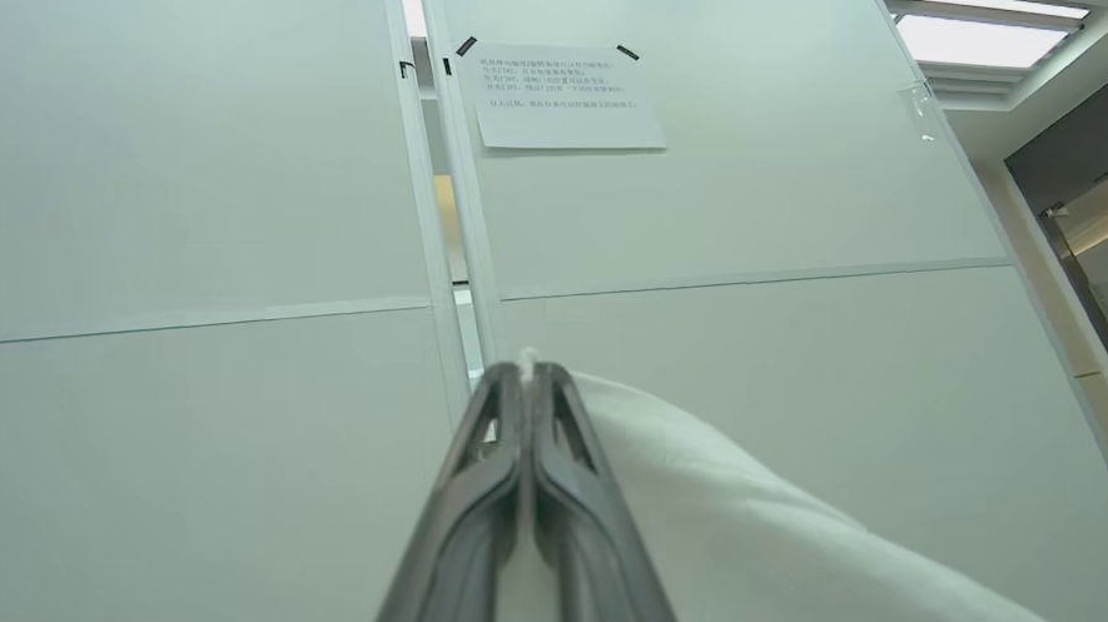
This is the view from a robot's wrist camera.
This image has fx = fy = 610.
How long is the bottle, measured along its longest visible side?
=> This image doesn't seem to have a bottle in it.
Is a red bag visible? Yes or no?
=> No
